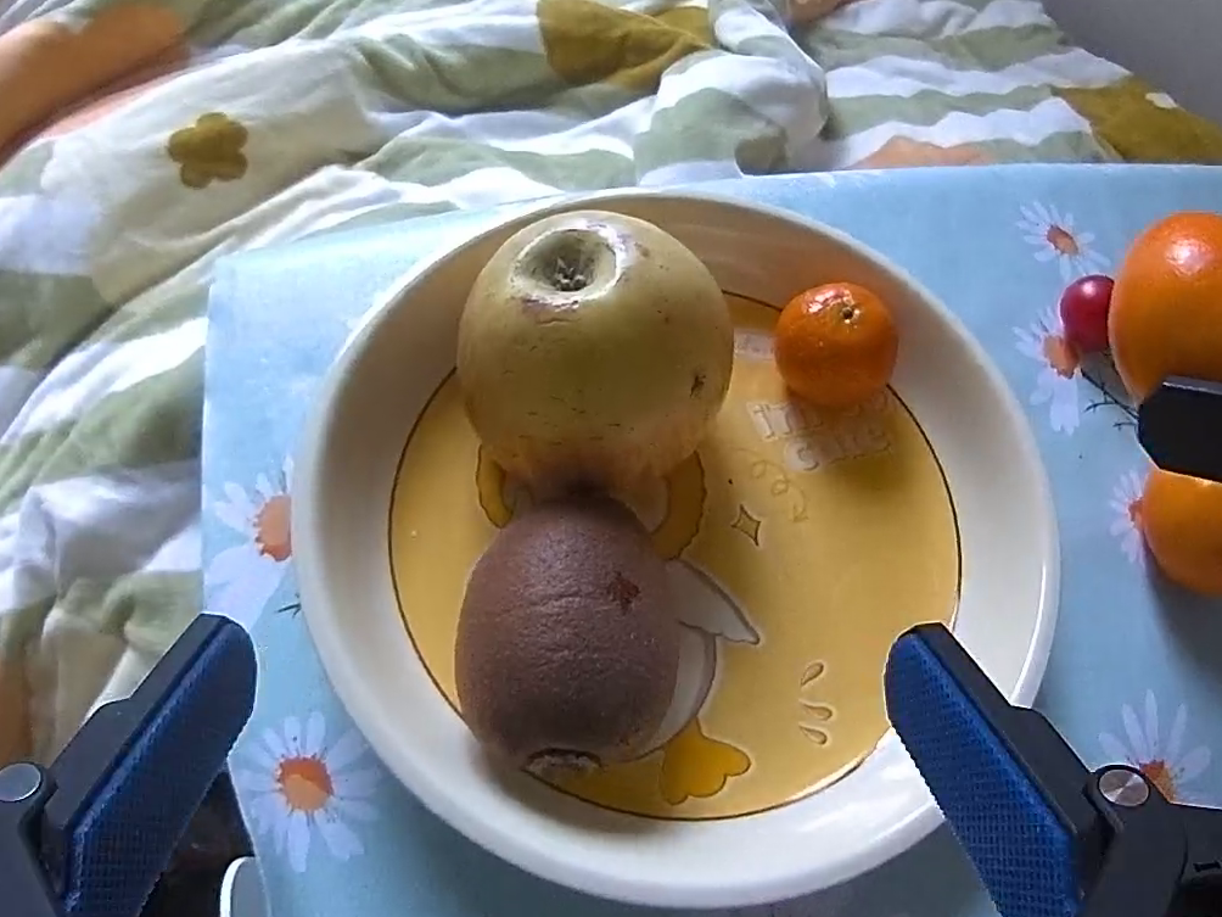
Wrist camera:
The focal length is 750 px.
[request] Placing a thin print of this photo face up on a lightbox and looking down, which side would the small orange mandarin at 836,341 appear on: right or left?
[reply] Right
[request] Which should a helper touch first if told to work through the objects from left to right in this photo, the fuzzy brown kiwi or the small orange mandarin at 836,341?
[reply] The fuzzy brown kiwi
